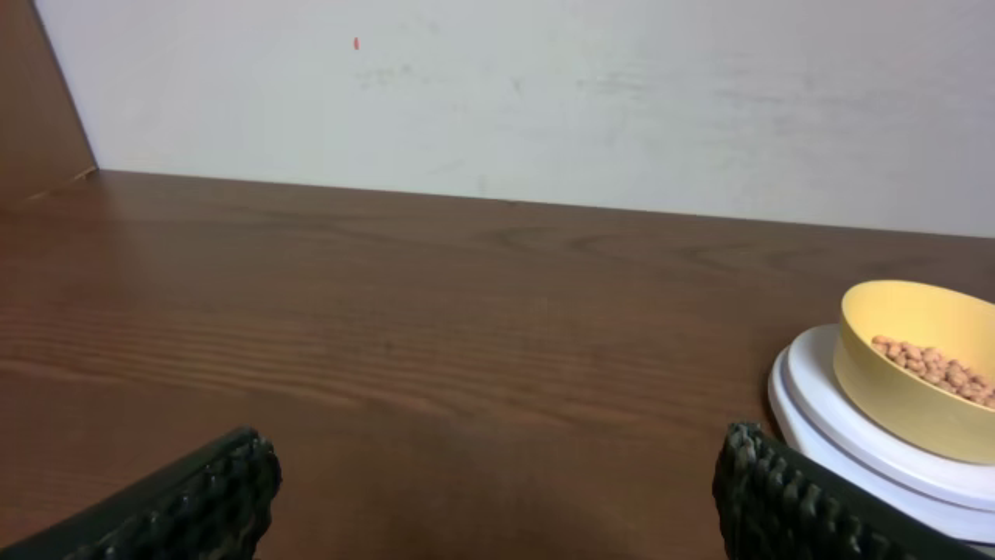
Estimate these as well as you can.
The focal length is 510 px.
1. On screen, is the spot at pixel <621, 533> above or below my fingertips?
The spot at pixel <621, 533> appears below the fingertips in the picture.
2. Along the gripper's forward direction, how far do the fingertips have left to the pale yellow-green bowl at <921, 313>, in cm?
Something like 21.4 centimeters.
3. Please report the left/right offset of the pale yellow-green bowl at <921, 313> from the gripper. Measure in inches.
It comes to 10.8 inches right.
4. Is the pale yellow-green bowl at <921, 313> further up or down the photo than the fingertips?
The pale yellow-green bowl at <921, 313> is further up in the photo.
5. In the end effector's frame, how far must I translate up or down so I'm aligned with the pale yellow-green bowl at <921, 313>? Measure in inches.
Move the gripper 3.6 inches down.
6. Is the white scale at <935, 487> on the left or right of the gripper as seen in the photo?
Pretty sure it's right.
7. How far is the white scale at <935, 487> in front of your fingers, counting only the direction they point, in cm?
11.4 centimeters in the pointing direction.
